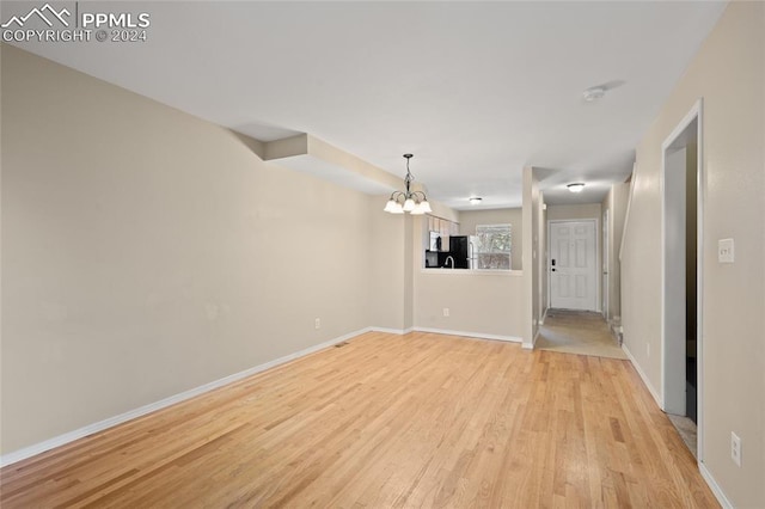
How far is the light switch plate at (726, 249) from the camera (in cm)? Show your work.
Edge pixels: (726, 238), (726, 263)
True size ≈ 12.0 cm
Size in the image = 263 - 238 = 25 px
Focal length ≈ 350 px
Distance from the camera = focal length · true size / size in the image = 350 · 12.0 / 25 = 168.0 cm
